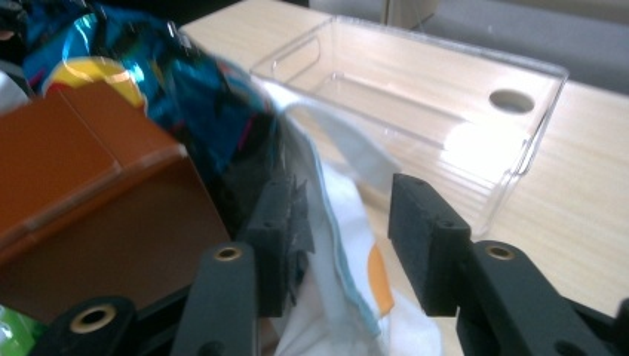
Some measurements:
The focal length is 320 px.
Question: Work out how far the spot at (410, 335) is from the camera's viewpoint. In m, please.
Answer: 0.205

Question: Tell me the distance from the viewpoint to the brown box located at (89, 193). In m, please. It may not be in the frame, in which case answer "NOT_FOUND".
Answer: 0.075

